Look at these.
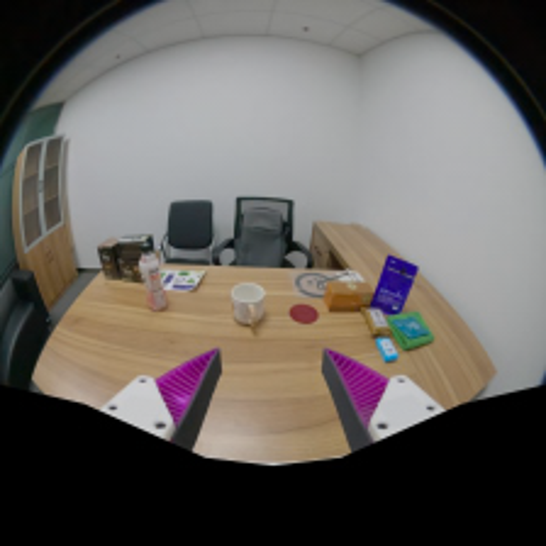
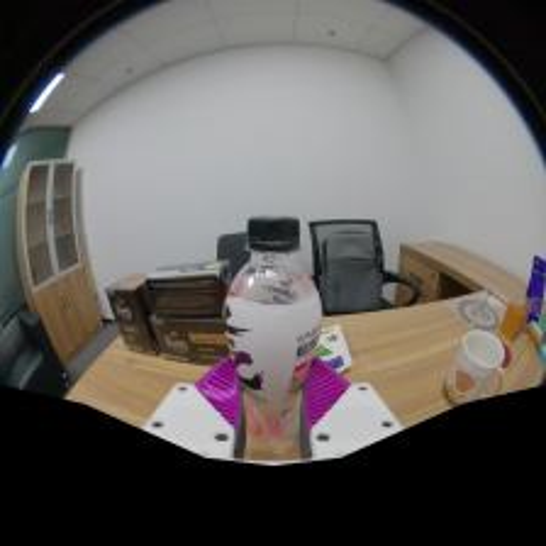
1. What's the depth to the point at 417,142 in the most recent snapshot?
About 117.5 cm
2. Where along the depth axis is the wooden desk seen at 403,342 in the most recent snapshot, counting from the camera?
About 34.1 cm
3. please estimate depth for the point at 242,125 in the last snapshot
About 126.6 cm
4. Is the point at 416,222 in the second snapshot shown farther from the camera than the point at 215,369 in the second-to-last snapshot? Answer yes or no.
Yes
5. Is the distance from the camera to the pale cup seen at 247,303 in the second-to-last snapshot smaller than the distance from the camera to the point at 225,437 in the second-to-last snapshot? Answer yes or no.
No
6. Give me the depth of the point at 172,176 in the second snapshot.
About 137.6 cm
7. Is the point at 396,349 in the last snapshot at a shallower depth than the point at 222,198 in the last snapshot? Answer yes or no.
Yes
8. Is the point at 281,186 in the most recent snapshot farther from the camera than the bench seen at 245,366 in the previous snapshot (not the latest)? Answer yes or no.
Yes
